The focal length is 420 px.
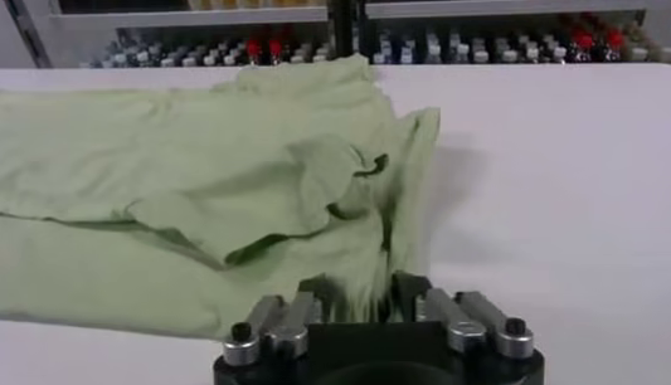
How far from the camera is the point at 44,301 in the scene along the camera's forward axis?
0.854 feet

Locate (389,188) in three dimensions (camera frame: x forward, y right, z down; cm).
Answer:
(30.0, 3.9, -0.3)

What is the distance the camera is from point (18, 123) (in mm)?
477

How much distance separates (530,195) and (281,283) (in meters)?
0.20

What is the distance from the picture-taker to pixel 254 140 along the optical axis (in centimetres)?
40.7

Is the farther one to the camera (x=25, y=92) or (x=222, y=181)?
(x=25, y=92)

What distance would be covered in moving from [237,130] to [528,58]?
41.10 inches

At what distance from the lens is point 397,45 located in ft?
4.37

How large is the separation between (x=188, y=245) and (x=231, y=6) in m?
1.14

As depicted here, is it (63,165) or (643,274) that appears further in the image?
(63,165)

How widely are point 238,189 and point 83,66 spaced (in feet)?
4.54

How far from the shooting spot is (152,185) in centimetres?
35.4

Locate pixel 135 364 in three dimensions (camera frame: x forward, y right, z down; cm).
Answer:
(22.2, -10.5, 9.0)

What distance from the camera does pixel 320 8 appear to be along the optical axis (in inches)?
46.52

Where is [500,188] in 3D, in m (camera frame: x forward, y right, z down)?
(0.320, 0.129, -0.003)

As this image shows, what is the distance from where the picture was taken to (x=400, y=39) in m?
1.36

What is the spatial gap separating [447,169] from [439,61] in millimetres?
974

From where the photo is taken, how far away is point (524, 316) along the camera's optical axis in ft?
0.74

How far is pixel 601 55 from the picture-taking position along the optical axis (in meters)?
1.17

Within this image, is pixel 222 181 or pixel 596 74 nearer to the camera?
pixel 222 181

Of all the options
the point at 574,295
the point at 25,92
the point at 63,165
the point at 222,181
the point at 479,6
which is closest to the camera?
the point at 574,295

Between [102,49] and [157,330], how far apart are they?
1.59 metres

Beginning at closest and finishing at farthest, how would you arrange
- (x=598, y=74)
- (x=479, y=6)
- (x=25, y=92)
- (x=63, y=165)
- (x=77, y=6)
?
(x=63, y=165)
(x=598, y=74)
(x=25, y=92)
(x=479, y=6)
(x=77, y=6)
